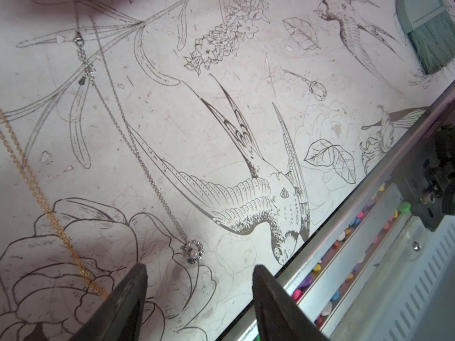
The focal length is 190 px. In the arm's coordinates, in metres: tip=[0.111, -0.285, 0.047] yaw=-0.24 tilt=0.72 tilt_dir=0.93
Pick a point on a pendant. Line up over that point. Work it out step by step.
Pendant: pixel (194, 250)
Where the gripper would land: (182, 255)
Error right in the picture ≈ 0.009 m
Error up in the picture ≈ 0.002 m
Picture right, in the arm's axes = (cos(yaw), sin(yaw)) = (cos(-0.24), sin(-0.24)) = (0.971, -0.238)
Picture up, in the arm's axes = (-sin(yaw), cos(yaw)) = (0.238, 0.971)
Move = error right * picture right + error up * picture up = 0.009 * (0.971, -0.238) + 0.002 * (0.238, 0.971) = (0.009, 0.000) m
Goal = tip + move = (0.111, -0.285) + (0.009, 0.000) = (0.120, -0.285) m
Length of the move = sqrt(0.009^2 + 0.000^2) = 0.009 m
Lined up already (within 0.02 m)? 0.009 < 0.02, so yes
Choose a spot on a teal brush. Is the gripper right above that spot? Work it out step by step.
Teal brush: pixel (423, 17)
Where the gripper would land: (182, 255)
Error right in the picture ≈ 0.333 m
Error up in the picture ≈ 0.273 m
Picture right, in the arm's axes = (cos(yaw), sin(yaw)) = (cos(-0.24), sin(-0.24)) = (0.971, -0.238)
Picture up, in the arm's axes = (-sin(yaw), cos(yaw)) = (0.238, 0.971)
Move = error right * picture right + error up * picture up = 0.333 * (0.971, -0.238) + 0.273 * (0.238, 0.971) = (0.388, 0.186) m
Goal = tip + move = (0.111, -0.285) + (0.388, 0.186) = (0.499, -0.099) m
Length of the move = sqrt(0.388^2 + 0.186^2) = 0.430 m
Lined up (within 0.02 m)? 0.430 >= 0.02, so no
